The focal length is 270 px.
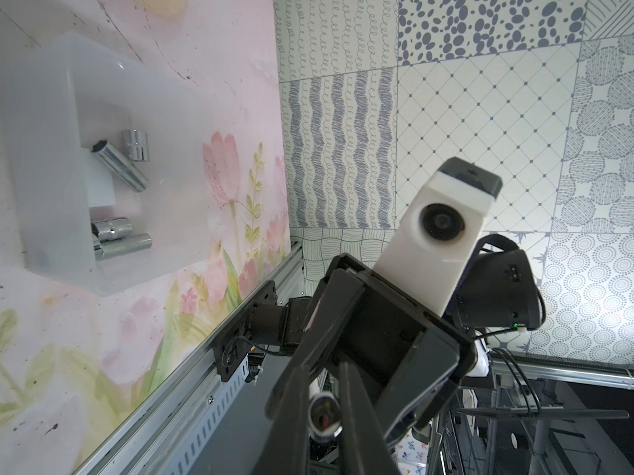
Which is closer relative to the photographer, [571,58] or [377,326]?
[377,326]

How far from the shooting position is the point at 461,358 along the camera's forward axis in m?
0.16

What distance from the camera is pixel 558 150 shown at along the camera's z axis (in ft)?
1.79

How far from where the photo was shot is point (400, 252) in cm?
16.7

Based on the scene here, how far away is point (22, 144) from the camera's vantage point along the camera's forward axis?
0.572 feet

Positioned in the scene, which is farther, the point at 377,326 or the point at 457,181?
the point at 377,326

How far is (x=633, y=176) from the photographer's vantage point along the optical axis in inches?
20.55

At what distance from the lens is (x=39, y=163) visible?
168 mm

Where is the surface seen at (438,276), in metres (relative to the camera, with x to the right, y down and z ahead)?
(0.072, 0.021, 0.156)

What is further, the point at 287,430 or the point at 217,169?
the point at 217,169

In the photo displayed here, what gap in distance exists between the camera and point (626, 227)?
1.803ft

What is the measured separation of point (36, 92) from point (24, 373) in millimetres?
177

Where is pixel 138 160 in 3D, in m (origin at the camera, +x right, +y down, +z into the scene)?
(-0.169, -0.068, 0.254)

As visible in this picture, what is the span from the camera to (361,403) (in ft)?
0.25

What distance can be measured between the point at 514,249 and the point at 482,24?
0.55m

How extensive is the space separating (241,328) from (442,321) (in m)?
0.36

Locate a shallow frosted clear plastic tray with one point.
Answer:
(50, 123)

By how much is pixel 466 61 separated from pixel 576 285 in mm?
539
